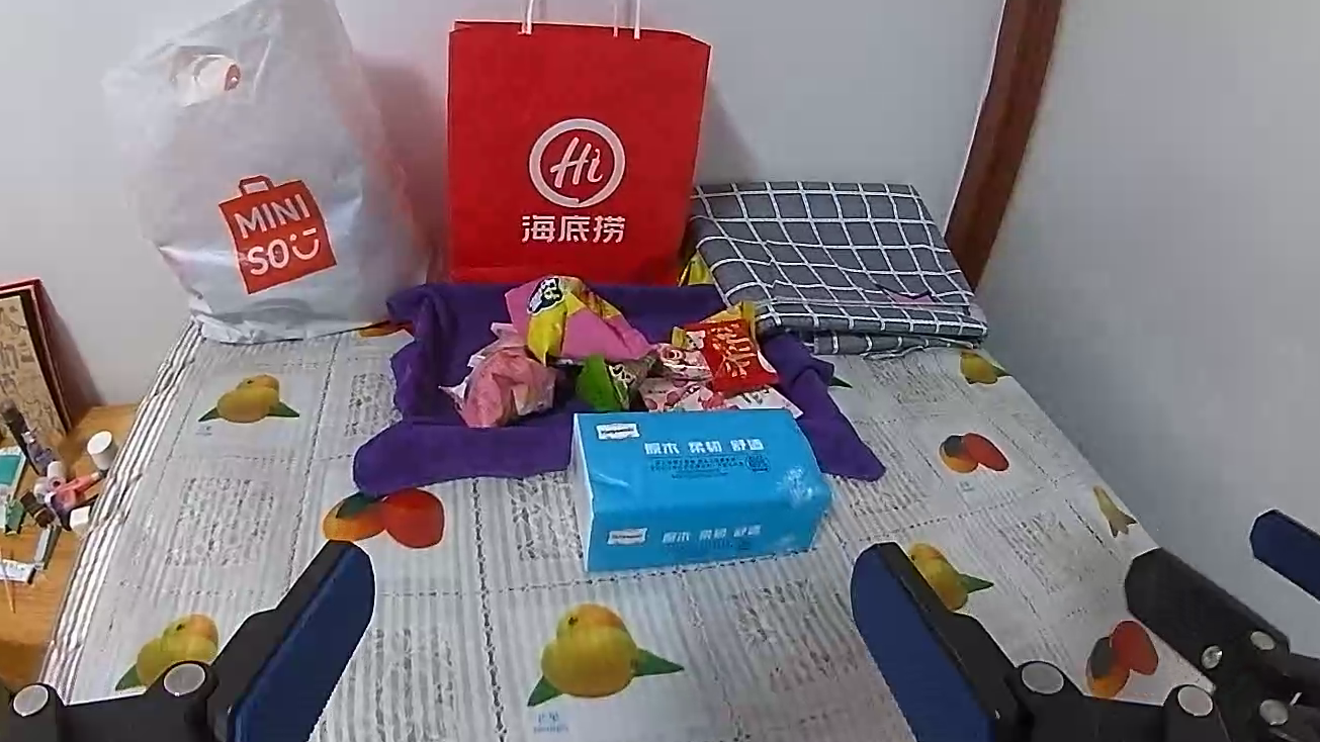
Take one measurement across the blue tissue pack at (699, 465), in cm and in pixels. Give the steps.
True size ≈ 9.8 cm
Edges: (696, 411), (706, 562)
Apparent size = √((706 - 696)² + (562 - 411)²) = 151 px
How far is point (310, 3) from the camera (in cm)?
36.1
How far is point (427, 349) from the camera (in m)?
0.487
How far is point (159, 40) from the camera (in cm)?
43.3
